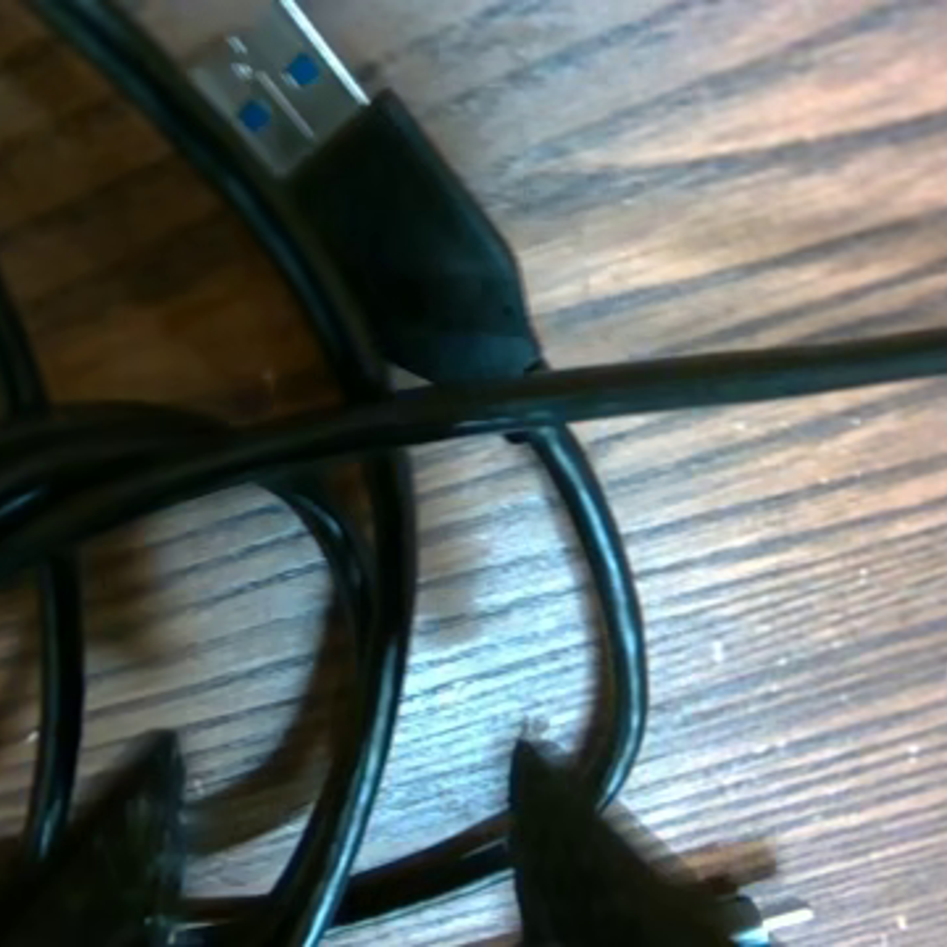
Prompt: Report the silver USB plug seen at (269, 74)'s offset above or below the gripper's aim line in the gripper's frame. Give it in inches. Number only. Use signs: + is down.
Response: -3

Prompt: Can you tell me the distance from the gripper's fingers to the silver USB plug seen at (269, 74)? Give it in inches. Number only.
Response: 3

